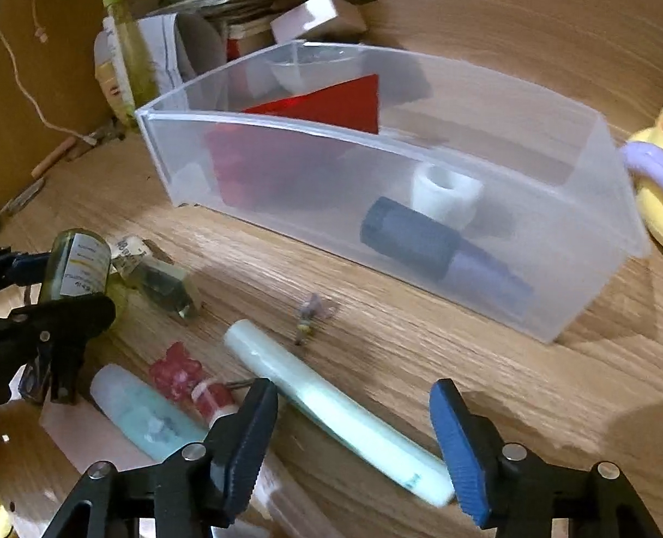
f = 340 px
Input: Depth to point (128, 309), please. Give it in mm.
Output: That's 165 mm.
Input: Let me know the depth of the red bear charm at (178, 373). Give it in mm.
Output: Maybe 134 mm.
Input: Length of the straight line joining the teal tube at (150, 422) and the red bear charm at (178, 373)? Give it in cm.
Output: Around 2.8 cm, point to point.
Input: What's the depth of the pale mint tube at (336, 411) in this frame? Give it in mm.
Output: About 110 mm.
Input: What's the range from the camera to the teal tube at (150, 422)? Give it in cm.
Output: It's 11.0 cm away.
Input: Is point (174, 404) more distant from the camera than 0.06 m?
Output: Yes
